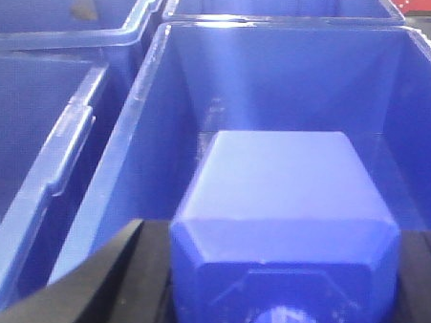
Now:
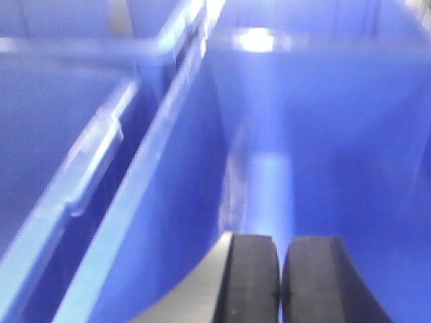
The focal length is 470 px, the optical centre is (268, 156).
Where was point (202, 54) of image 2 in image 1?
[166, 34]
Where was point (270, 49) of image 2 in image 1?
[234, 25]
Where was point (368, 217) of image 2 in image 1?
hidden
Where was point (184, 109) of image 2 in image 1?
[153, 90]
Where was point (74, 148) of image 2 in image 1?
[50, 134]
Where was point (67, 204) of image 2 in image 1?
[48, 186]
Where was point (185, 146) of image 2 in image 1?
[157, 126]
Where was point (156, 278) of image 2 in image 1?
hidden
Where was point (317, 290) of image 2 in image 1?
moved
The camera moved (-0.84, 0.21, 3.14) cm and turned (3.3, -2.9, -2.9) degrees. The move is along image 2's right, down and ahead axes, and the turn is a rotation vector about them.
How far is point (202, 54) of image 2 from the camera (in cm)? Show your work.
Same point in image 1: (166, 34)
Lens distortion: small
Without the rotation = (166, 34) rotated by (-3.3, 2.9, 2.9) degrees = (197, 59)
Disparity in x = 197 - 202 = -5 px, too small to triangulate
Depth by eye ≈ 58.9 cm
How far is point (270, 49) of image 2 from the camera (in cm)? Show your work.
Same point in image 1: (234, 25)
Lens distortion: small
Without the rotation = (234, 25) rotated by (-3.3, 2.9, 2.9) degrees = (264, 53)
Disparity in x = 264 - 270 = -6 px, too small to triangulate
Depth by eye ≈ 61.8 cm
